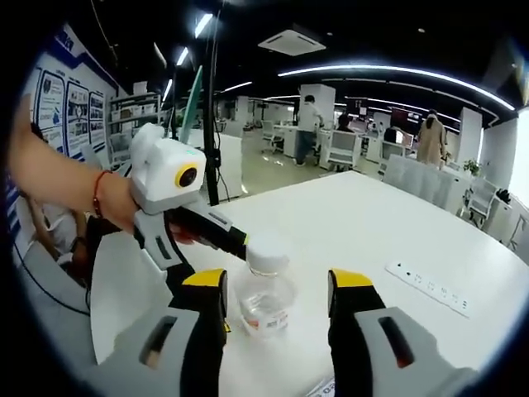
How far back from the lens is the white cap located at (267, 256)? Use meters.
0.111 meters.
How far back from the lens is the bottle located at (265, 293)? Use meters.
0.121 meters.
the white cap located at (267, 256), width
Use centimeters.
2.8 centimeters.
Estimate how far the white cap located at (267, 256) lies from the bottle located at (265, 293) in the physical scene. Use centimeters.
3.8 centimeters.
